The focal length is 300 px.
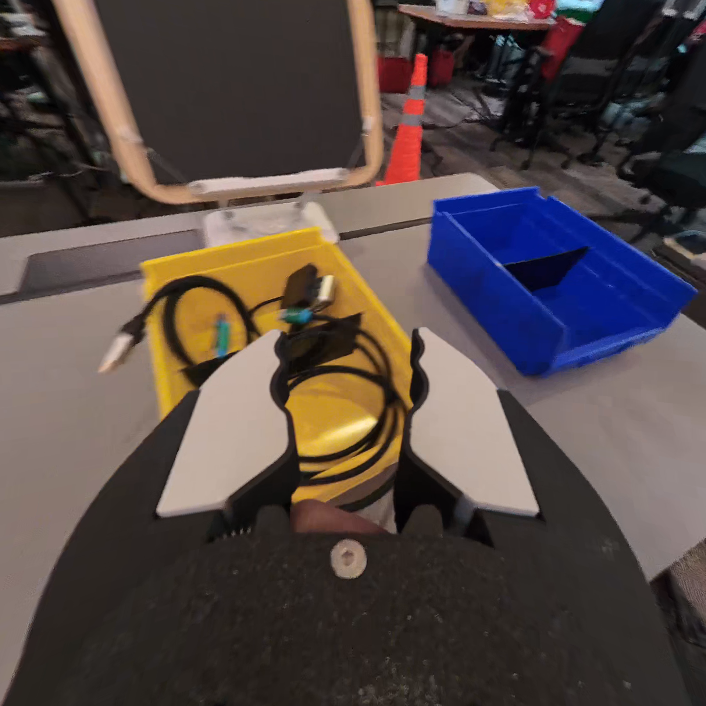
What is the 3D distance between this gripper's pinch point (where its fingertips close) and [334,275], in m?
0.253

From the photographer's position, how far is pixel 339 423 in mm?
335

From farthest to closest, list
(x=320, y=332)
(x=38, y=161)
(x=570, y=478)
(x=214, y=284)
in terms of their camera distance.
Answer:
(x=38, y=161)
(x=214, y=284)
(x=320, y=332)
(x=570, y=478)

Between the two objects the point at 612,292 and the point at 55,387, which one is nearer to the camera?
the point at 55,387

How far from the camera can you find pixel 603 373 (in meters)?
0.405

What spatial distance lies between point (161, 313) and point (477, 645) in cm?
33.0

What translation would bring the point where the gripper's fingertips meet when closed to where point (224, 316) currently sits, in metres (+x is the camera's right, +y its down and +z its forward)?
(-0.119, -0.024, 0.133)

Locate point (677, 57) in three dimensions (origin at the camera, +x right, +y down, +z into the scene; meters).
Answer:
(3.099, -2.818, 2.826)

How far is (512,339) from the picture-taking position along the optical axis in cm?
38.7

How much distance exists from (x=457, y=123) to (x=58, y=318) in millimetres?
3824

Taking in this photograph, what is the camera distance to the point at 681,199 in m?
1.443

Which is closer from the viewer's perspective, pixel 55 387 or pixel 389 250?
pixel 55 387

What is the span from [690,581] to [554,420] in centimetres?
102.5

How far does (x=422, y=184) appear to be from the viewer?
718mm

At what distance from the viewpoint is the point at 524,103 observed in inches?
105.45

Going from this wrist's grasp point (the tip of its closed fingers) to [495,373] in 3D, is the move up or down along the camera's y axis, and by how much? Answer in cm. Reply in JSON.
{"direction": "down", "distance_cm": 3.7}

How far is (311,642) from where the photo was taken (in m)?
0.041

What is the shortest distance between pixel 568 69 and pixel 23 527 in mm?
3277

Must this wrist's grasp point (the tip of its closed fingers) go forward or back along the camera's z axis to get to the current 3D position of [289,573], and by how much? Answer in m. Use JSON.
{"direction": "back", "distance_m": 0.096}

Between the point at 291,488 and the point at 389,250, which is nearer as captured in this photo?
the point at 291,488

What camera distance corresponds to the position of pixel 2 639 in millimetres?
217

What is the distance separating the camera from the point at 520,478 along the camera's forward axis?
65 mm

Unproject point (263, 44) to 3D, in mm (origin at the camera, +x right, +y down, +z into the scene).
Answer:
(-108, -372, 357)

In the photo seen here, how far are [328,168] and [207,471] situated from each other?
17.73 inches

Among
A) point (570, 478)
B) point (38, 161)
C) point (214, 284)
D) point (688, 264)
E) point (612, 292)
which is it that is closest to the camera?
point (570, 478)

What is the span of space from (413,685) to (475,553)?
0.020 m

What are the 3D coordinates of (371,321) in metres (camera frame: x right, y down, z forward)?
(0.020, -0.034, 0.326)
